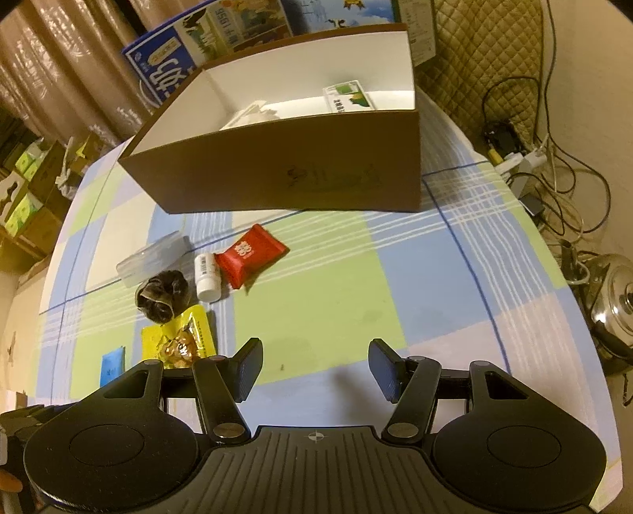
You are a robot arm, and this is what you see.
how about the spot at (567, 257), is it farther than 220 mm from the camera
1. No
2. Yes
2

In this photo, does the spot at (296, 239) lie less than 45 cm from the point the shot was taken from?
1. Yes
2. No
1

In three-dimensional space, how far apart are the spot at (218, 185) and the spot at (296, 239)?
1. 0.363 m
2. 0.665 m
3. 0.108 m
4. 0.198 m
3

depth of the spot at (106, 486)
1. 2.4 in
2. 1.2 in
2

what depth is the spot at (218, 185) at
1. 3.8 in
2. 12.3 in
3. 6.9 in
2

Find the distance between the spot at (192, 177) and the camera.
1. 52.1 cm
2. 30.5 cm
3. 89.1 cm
2

